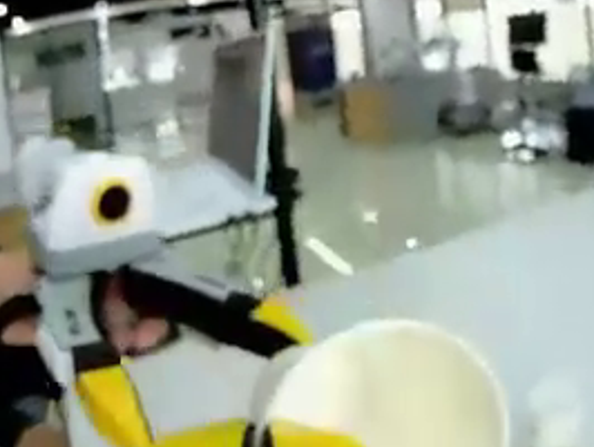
Taking depth into account, pixel (588, 434) and pixel (416, 88) are 17 feet apart.
From the viewpoint of this photo, pixel (416, 88) is 17 feet away.
The nearer to the camera, of pixel (429, 177) and pixel (588, 434), is pixel (588, 434).
The front-to-back separation from pixel (501, 280) back to pixel (70, 50) is 16 feet.
Pixel (405, 32) sits 18 feet from the camera.
Looking through the camera, pixel (27, 65) is about 18 feet away.
